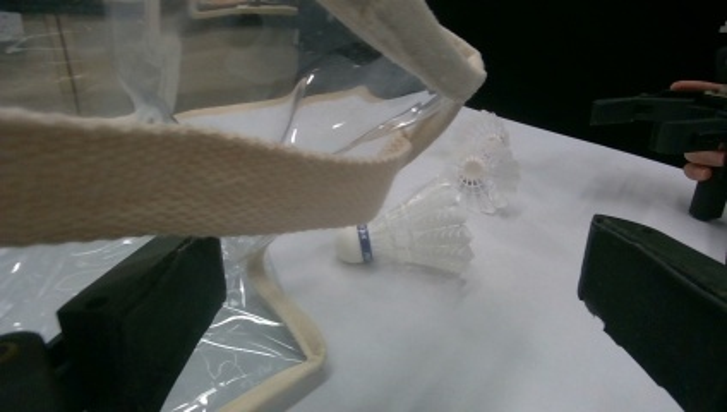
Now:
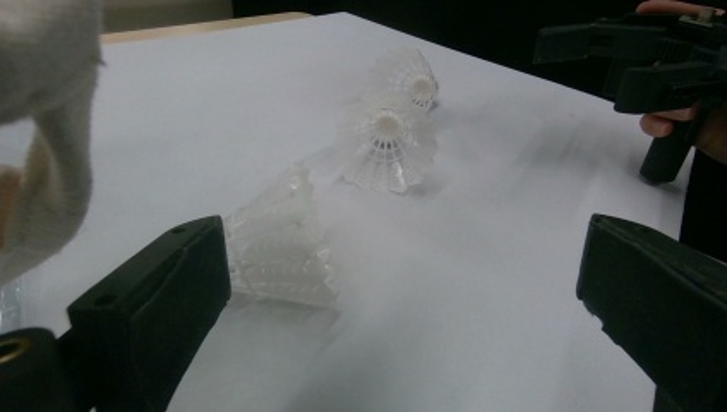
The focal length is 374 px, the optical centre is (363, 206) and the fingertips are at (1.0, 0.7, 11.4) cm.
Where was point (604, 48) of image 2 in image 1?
[646, 114]
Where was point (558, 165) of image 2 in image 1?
[615, 202]
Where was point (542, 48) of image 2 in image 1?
[597, 115]
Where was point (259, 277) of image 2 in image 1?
[424, 241]
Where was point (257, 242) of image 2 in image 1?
[425, 217]
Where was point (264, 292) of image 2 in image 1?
[422, 256]
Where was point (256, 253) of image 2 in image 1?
[423, 224]
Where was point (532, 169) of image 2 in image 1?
[593, 203]
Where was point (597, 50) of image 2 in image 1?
[641, 116]
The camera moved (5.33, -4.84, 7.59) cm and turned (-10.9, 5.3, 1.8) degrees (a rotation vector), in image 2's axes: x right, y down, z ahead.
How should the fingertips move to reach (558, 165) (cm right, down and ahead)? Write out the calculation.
Match in image 1: (615, 202)
Lens distortion: small
With the camera's turn undone = (615, 202) rotated by (10.9, -5.3, -1.8) degrees = (571, 125)
Disparity in y = 125 - 165 = -40 px
Pixels from centre = 125 - 206 = -81 px
Depth = (focal length * move down - pixels from centre * move ahead) / disparity = (374 * (-4.84) - (-81) * 7.59) / (-40) = (-1810.16 - (-614.79)) / (-40) = -1195.37 / (-40) = 29.9 cm
Right of the camera = (x - centre x) * depth / focal length = (558 - 363) * 29.9 / 374 = 15.6 cm
Down from the camera = (y - centre y) * depth / focal length = (165 - 206) * 29.9 / 374 = -3.3 cm
Offset = (right, down, depth) - fingertips = (15.6, -3.3, 29.9) - (1.0, 0.7, 11.4) = (14.6, -4.0, 18.5) cm
If I closed now, would that point be between the fingertips? no
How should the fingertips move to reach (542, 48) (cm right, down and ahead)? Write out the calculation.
Match in image 1: (597, 115)
Lens distortion: small, but the shift is too small to rely on once the turn is undone
Estimated depth ≈ 27.0 cm
Right of the camera ≈ 13.1 cm
Down from the camera ≈ -11.5 cm
Offset = (right, down, depth) - fingertips = (13.1, -11.5, 27.0) - (1.0, 0.7, 11.4) = (12.1, -12.2, 15.6) cm
If I closed now, would that point be between the fingertips? no
